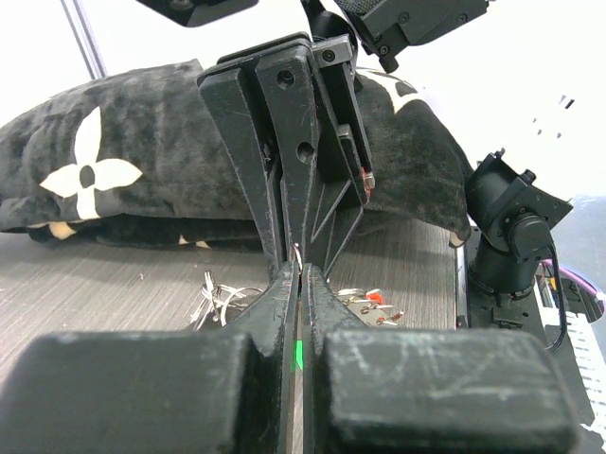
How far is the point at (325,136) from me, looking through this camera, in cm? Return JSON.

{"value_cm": 18.6}

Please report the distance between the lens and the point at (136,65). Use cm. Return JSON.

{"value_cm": 74.9}

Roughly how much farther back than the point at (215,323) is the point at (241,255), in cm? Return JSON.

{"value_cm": 9.0}

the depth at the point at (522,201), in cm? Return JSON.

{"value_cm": 32.9}

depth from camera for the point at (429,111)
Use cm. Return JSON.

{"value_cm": 38.0}

